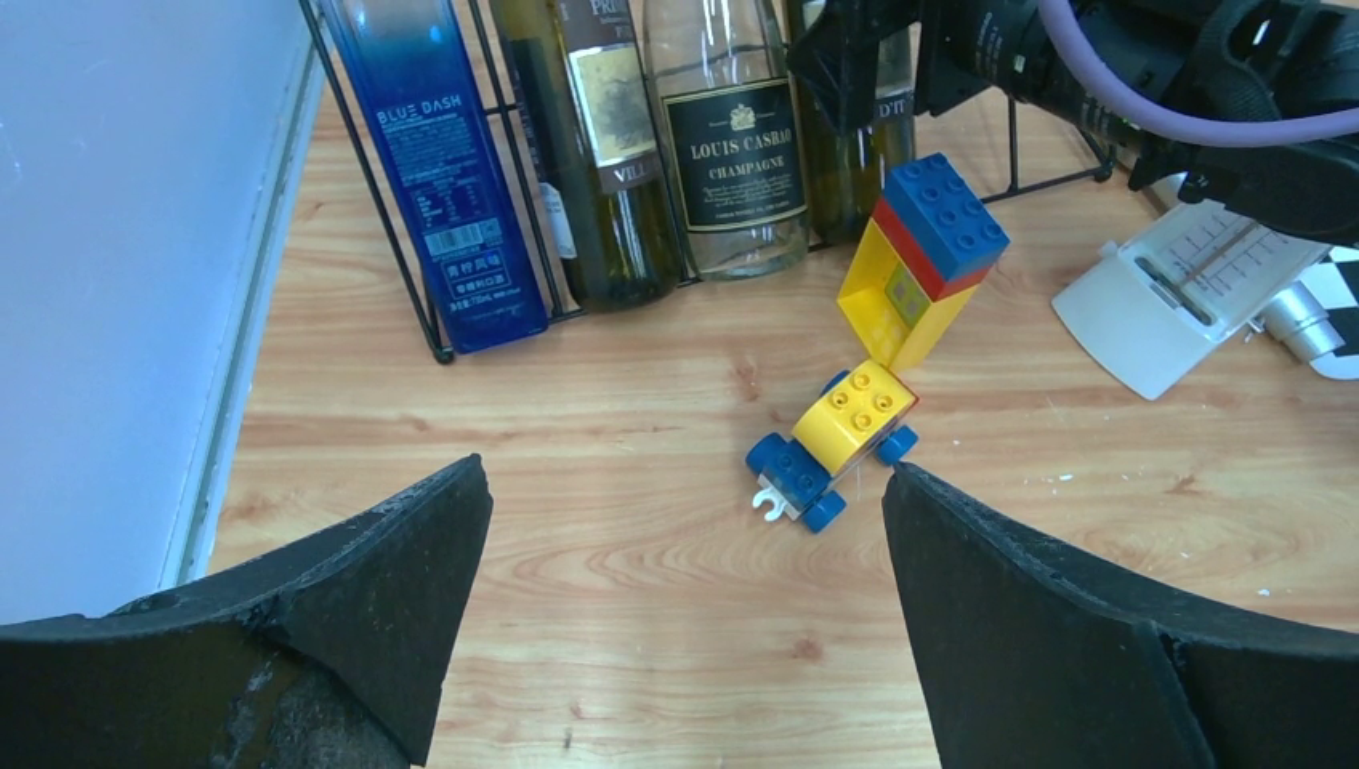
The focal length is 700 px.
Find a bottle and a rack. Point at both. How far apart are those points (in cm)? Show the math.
Bottle: pixel (715, 40), depth: about 38.2 cm
Rack: pixel (1101, 175), depth: about 52.8 cm
Difference across the image: about 30.3 cm
Depth difference = 52.8 - 38.2 = 14.6 cm
Straight-line distance = sqrt(difference across the image^2 + depth difference^2) = sqrt(30.3^2 + 14.6^2) = 33.6 cm
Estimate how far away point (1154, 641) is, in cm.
6.5
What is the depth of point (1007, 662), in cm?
9.4
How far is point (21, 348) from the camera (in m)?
0.348
